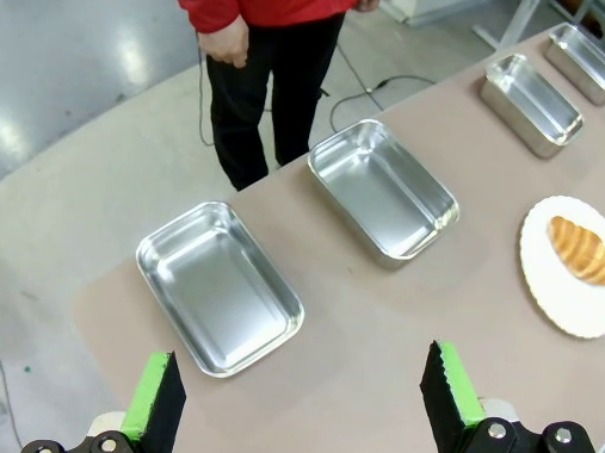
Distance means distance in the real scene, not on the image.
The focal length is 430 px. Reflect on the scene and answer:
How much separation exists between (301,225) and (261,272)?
0.277 feet

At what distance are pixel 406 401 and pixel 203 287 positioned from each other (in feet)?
0.91

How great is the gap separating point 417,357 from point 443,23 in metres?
2.16

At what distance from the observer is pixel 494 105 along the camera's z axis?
0.66 metres

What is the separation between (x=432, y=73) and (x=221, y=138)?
47.31 inches

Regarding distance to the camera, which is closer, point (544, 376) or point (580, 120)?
point (544, 376)

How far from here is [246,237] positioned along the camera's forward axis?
0.50 meters

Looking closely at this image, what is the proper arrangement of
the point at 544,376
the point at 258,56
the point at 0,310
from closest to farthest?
the point at 544,376, the point at 258,56, the point at 0,310

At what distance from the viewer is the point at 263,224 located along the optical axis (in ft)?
1.82

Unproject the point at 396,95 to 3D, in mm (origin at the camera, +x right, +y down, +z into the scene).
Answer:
(424, -583, 1849)

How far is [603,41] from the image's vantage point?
2240mm

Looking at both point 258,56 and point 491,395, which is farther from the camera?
point 258,56

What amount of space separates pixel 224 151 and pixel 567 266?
1027 mm

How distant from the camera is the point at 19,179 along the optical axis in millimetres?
1558

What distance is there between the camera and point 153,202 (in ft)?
5.10

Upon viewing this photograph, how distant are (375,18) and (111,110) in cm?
139.9

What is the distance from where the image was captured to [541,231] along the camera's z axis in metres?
0.57

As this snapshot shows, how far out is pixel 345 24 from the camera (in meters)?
2.05

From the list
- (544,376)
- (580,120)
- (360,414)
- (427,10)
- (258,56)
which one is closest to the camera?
(360,414)

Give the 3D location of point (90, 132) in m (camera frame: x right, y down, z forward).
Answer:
(-0.904, -0.411, 1.677)

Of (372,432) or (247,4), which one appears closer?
(372,432)

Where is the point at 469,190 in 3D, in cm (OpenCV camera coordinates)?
(24.5, -5.5, 60.3)

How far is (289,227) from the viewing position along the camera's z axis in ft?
1.82
